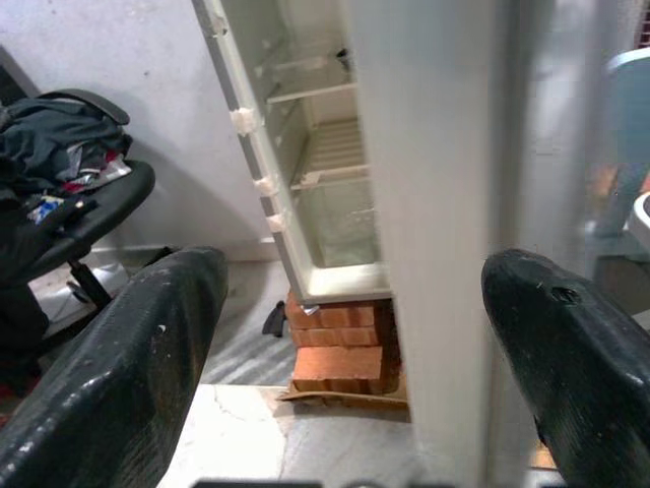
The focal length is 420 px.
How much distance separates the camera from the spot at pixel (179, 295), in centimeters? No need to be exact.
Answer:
about 7 cm
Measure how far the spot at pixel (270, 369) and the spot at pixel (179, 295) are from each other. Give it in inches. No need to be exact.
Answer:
about 41 in
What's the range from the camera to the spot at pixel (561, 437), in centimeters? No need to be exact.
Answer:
about 7 cm
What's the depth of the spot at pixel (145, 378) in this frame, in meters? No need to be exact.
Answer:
about 0.06 m
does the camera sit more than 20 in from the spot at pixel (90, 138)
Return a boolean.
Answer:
true
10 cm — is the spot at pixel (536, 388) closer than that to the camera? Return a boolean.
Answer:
true
